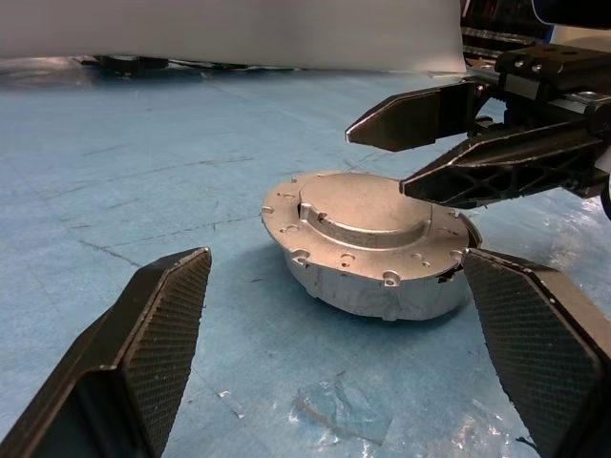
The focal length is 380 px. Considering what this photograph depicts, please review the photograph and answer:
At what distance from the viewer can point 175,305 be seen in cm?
7.9

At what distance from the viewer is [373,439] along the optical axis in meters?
0.116

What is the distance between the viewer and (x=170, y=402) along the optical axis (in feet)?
0.247

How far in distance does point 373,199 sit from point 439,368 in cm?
7.4

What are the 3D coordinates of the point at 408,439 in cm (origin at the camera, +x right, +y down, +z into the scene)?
(3.2, 6.5, 11.7)

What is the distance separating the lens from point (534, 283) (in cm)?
7.4

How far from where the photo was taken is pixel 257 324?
0.497 ft

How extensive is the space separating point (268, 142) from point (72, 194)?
0.559 feet

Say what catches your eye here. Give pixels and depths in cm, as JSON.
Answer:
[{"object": "round shallow silver motor housing", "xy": [381, 291], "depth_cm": 14.0}]

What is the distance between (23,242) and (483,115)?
0.792ft

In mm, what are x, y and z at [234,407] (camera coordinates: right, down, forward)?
(-23, 56, 119)

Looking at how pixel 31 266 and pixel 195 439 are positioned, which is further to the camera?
pixel 31 266

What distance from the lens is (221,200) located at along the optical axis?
0.777 ft

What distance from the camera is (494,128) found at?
177 millimetres

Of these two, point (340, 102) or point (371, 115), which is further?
point (340, 102)

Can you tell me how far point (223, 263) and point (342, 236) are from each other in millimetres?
65

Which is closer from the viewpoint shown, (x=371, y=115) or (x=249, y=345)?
(x=249, y=345)

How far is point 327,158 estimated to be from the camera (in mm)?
325
